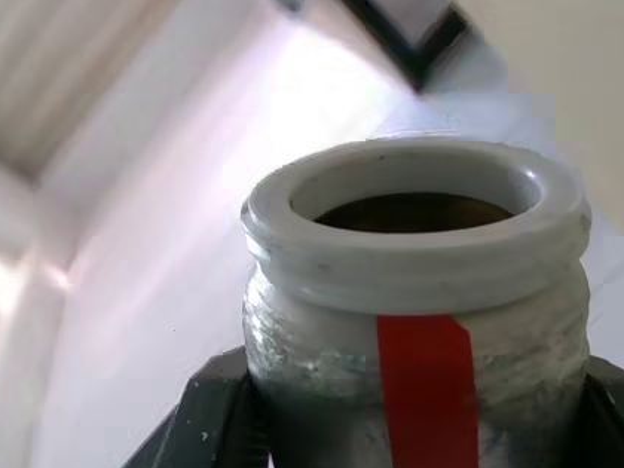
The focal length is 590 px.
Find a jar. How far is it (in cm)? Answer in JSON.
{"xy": [416, 300], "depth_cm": 6.2}
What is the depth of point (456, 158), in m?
0.079
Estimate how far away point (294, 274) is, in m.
0.065
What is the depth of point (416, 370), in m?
0.064
